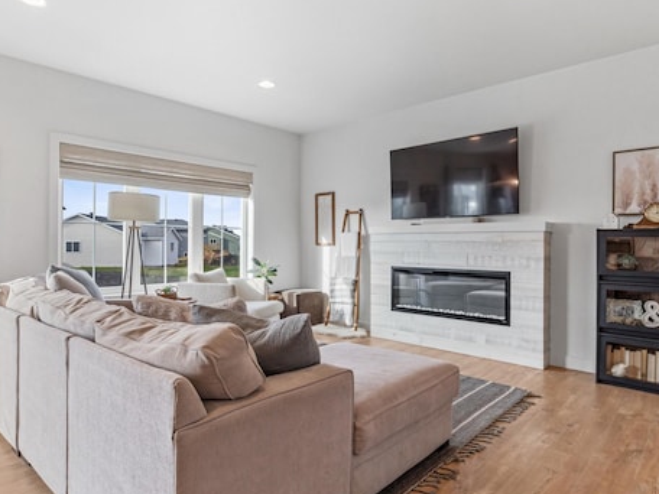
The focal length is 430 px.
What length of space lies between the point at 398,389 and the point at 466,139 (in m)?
3.14

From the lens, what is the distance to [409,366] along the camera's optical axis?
2.26 metres

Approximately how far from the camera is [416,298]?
15.9 feet

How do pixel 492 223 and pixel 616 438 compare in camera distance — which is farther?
pixel 492 223

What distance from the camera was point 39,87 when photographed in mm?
3768

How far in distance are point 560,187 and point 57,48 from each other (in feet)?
14.4

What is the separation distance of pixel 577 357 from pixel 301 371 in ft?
10.6

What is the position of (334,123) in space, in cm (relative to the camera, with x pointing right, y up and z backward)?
(6, 160, -560)

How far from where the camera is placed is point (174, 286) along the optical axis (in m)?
4.39

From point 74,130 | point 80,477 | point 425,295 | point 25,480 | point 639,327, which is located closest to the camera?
point 80,477

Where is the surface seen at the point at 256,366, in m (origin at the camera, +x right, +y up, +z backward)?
(-0.25, -0.40, -1.46)

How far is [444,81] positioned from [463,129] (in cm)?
60

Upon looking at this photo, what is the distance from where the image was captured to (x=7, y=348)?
2273mm

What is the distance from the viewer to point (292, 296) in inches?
214

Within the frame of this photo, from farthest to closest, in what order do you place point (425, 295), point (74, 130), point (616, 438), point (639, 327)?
point (425, 295), point (74, 130), point (639, 327), point (616, 438)

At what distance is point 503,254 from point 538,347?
0.88 m

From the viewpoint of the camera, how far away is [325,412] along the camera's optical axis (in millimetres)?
1562

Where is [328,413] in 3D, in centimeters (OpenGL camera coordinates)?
(0, -60, -158)

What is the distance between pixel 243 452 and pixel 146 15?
2.88 metres

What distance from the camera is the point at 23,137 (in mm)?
3705

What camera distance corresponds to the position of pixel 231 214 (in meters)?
5.47

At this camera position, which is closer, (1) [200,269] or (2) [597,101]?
(2) [597,101]
